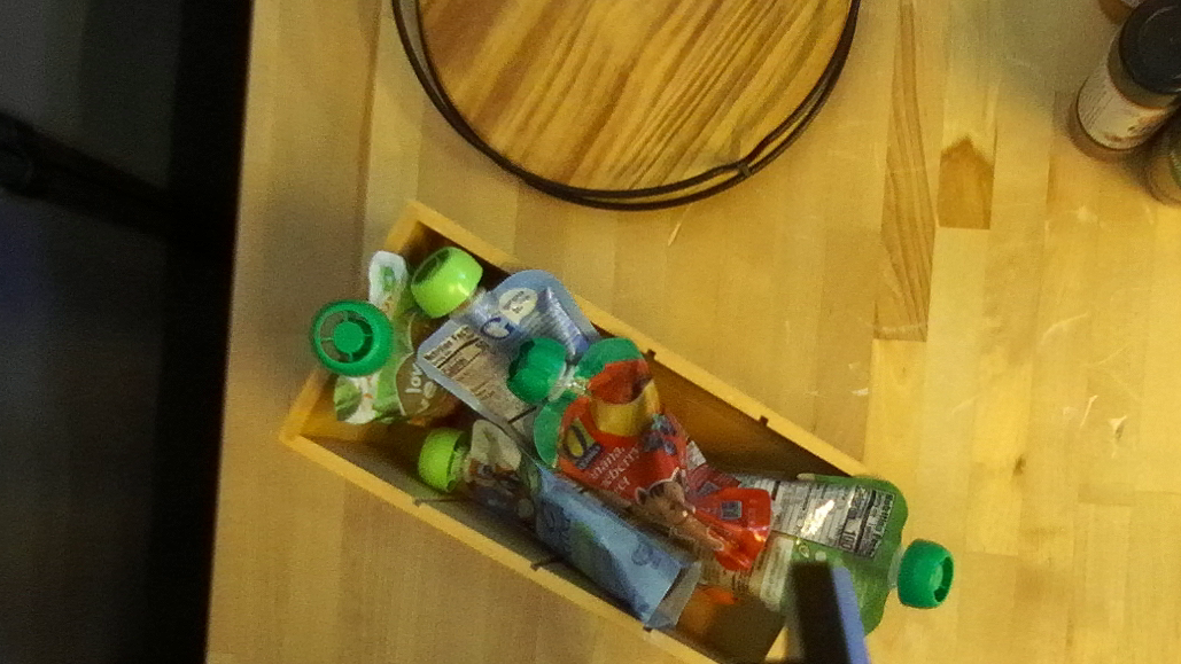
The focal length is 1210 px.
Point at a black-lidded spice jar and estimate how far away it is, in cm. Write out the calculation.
Location: (1168, 44)
Edges: (1112, 43), (1177, 108)
Apparent size = √((1177 - 1112)² + (108 - 43)²) = 92 px
Real size ≈ 4.0 cm
Depth = focal length · real size / apparent size = 1210 · 4.0 / 92 = 52.6 cm
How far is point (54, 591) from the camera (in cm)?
77.1
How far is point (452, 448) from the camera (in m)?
0.60
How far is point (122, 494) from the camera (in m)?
0.83
